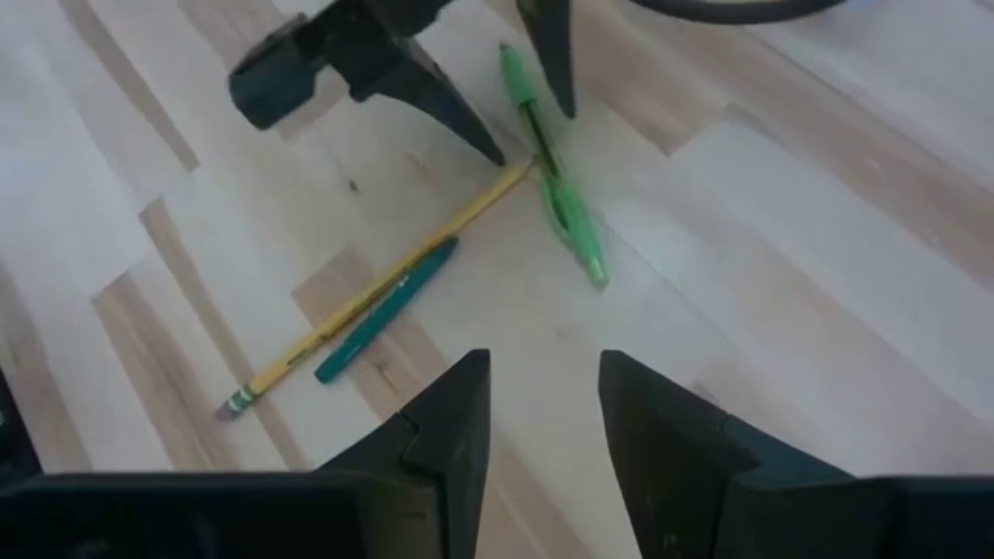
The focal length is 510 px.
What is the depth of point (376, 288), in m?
0.237
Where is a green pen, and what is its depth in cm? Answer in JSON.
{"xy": [567, 211], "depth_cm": 23.4}
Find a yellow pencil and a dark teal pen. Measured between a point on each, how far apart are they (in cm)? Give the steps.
Yellow pencil: pixel (253, 388), depth ≈ 23.3 cm
Dark teal pen: pixel (409, 286), depth ≈ 23.4 cm
Difference across the image ≈ 8.7 cm
Depth difference = 23.4 − 23.3 = 0.1 cm
Straight-line distance = √(difference across the image² + depth difference²) = √(8.7² + 0.1²) = 8.7 cm
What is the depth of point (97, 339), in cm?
25.6
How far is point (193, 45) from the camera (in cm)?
30.7
